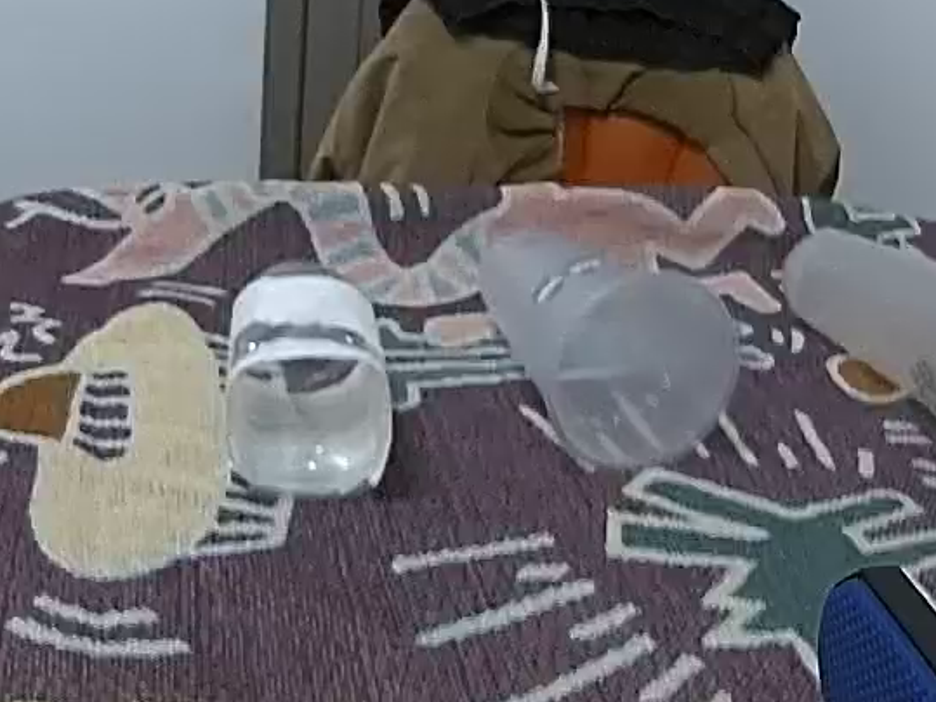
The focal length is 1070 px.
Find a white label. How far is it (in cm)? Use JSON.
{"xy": [306, 304], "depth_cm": 42.3}
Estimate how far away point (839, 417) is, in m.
0.490
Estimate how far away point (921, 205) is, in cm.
141.9
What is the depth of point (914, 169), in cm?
143.5
